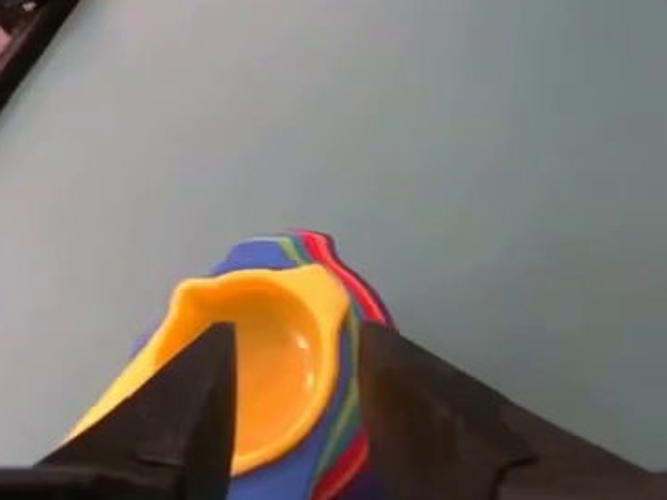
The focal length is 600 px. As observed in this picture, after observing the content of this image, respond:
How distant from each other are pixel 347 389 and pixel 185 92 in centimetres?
24.0

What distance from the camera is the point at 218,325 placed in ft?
0.334

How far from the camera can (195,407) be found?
0.229 feet

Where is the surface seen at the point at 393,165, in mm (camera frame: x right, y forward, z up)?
(24, 260, 36)

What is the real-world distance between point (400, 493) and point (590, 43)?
230mm

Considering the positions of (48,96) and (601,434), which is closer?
(601,434)

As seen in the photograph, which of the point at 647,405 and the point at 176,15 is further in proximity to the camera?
the point at 176,15

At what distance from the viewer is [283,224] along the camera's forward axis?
0.864 feet

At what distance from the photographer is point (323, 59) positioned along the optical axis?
306 mm

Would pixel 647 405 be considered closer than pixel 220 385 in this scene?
No

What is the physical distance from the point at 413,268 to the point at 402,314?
0.019m

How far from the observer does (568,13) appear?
0.270m

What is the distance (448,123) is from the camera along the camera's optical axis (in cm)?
26.1

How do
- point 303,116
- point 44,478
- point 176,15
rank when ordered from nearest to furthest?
point 44,478
point 303,116
point 176,15

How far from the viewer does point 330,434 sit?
0.143 m

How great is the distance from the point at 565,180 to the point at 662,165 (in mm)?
30

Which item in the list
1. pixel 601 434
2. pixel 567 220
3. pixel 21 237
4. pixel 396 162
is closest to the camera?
pixel 601 434

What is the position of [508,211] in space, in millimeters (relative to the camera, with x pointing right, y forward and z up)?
(64, 233, 14)

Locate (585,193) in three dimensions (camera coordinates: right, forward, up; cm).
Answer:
(8.9, 22.7, 2.0)

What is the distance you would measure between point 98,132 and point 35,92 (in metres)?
0.090

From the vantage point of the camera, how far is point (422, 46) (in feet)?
0.943

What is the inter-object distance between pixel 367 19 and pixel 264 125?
77 millimetres

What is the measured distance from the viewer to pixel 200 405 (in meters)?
0.070
